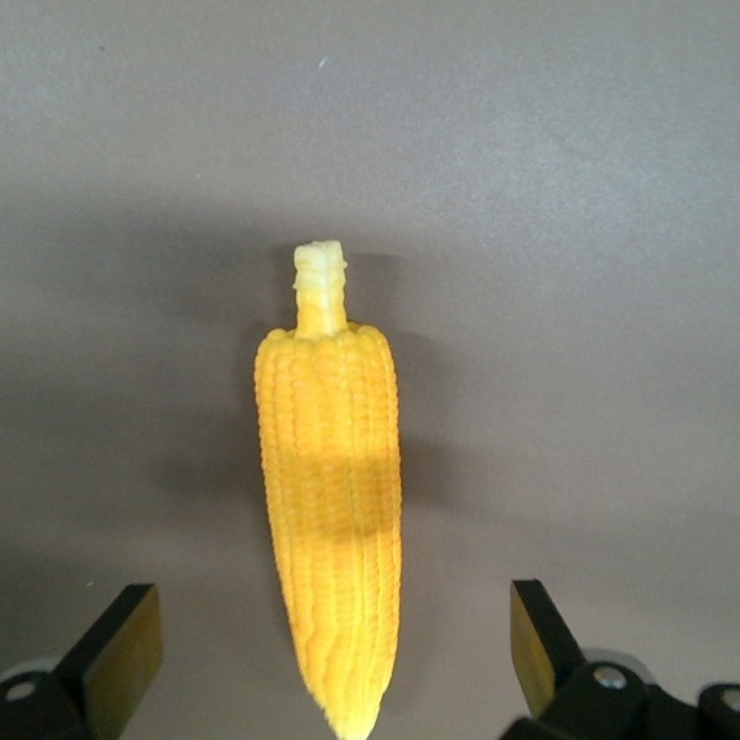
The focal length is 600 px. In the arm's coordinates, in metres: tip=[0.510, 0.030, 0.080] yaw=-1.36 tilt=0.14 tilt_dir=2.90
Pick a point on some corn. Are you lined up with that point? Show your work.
Corn: pixel (329, 480)
Spot straight below the gripper: (350, 522)
Error right in the image ≈ -0.007 m
Error up in the image ≈ 0.016 m
Image right, in the arm's axes = (cos(yaw), sin(yaw)) = (cos(-1.36), sin(-1.36)) = (0.209, -0.978)
Image up, in the arm's axes = (-sin(yaw), cos(yaw)) = (0.978, 0.209)
Move = error right * image right + error up * image up = -0.007 * (0.209, -0.978) + 0.016 * (0.978, 0.209) = (0.014, 0.010) m
New position = tip + move = (0.510, 0.030) + (0.014, 0.010) = (0.524, 0.040) m
Distance to move = sqrt(0.014^2 + 0.010^2) = 0.017 m
Lined up (within 0.02 m)? 0.017 < 0.02, so yes
